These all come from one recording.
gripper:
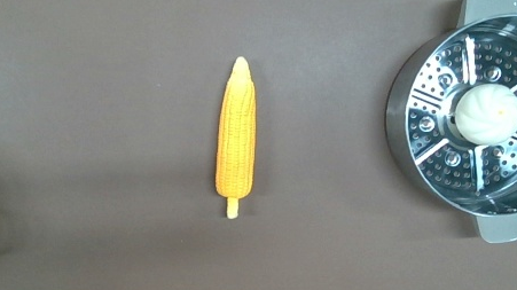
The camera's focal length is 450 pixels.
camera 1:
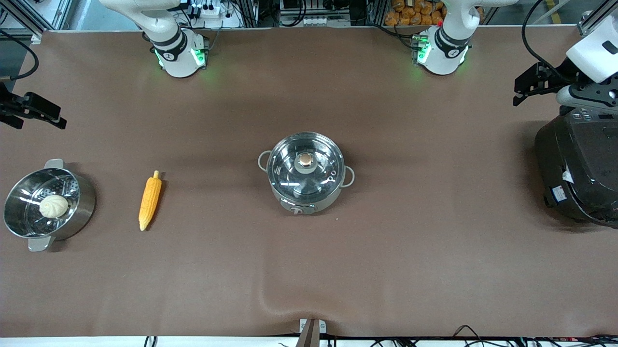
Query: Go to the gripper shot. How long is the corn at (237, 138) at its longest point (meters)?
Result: 0.208m
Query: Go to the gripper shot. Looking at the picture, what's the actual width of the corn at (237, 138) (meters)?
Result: 0.048m
